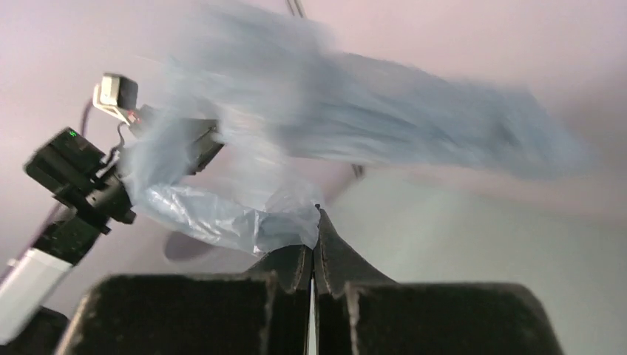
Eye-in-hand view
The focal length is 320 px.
camera-to-spot at (389, 17) distance: 714 mm
estimated depth of the spot at (544, 250): 619 mm
the spot at (507, 204) z distance from camera: 740 mm
the spot at (559, 337) depth from viewpoint: 501 mm
the spot at (595, 243) camera distance: 589 mm
depth of the spot at (95, 121): 690 mm
estimated depth of the spot at (80, 179): 380 mm
